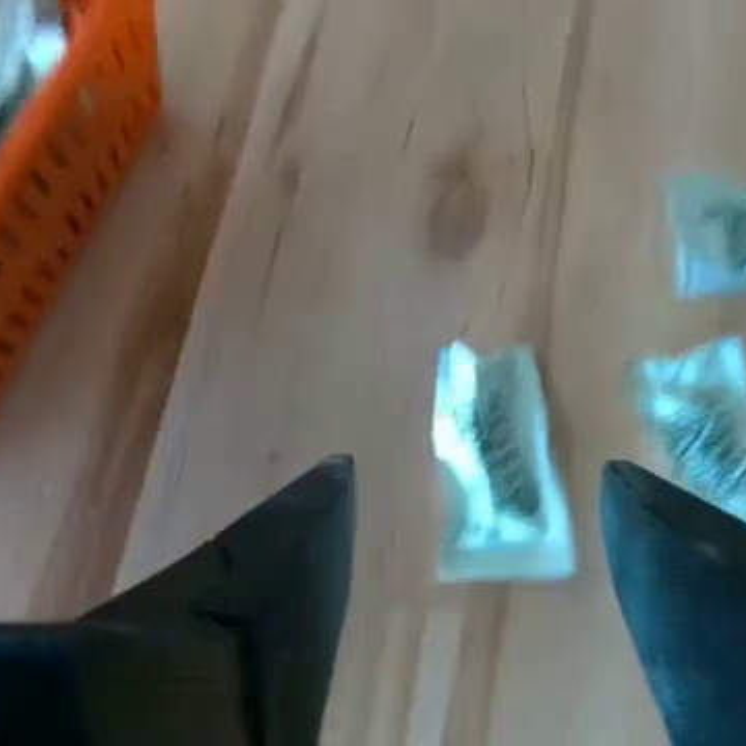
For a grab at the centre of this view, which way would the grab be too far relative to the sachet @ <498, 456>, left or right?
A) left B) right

A

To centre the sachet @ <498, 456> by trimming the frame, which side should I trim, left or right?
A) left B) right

A

